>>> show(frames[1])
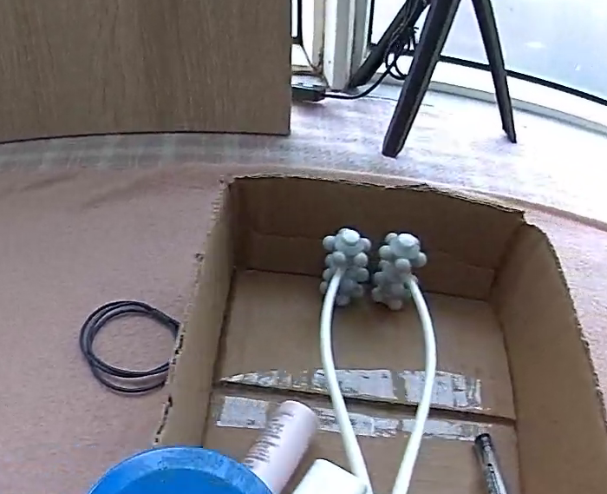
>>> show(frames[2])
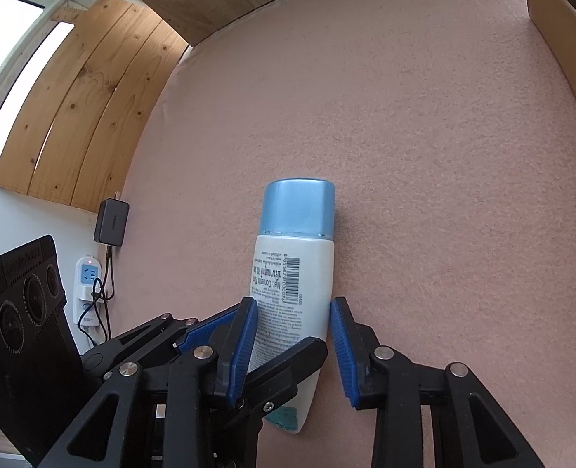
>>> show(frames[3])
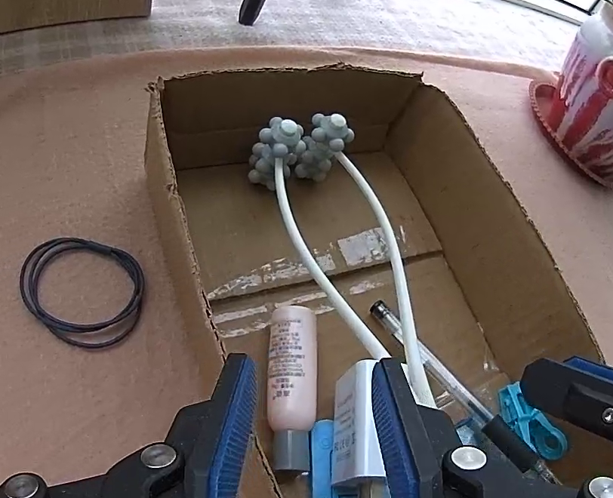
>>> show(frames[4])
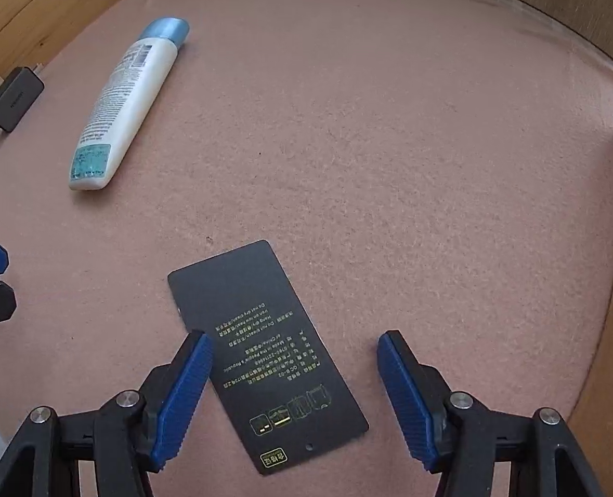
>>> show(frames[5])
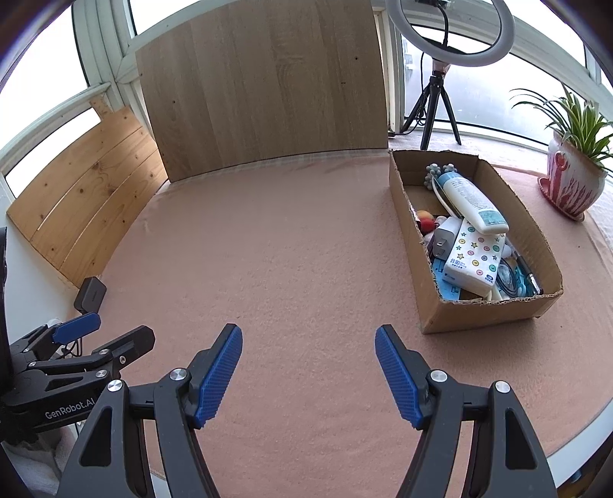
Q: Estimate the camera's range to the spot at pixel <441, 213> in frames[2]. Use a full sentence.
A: The spot at pixel <441, 213> in frames[2] appears at a camera distance of 11.2 centimeters.
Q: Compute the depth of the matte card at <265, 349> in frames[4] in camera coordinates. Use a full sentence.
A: By my estimate, the matte card at <265, 349> in frames[4] is 12.5 centimeters from the camera.
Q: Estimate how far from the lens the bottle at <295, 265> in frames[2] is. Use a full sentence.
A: Seen from the camera, the bottle at <295, 265> in frames[2] lies at a depth of 11.7 centimeters.
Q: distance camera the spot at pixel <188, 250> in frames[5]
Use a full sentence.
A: The camera is separated from the spot at pixel <188, 250> in frames[5] by 33.6 centimeters.
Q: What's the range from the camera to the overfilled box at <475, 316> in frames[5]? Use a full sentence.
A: The overfilled box at <475, 316> in frames[5] is at a depth of 16.4 centimeters.
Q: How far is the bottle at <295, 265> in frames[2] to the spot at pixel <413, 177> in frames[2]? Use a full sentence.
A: Taking depth into account, the bottle at <295, 265> in frames[2] and the spot at pixel <413, 177> in frames[2] are 7.9 centimeters apart.
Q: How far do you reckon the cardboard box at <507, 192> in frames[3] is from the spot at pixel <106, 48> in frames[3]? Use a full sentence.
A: Taking depth into account, the cardboard box at <507, 192> in frames[3] and the spot at pixel <106, 48> in frames[3] are 27.8 centimeters apart.
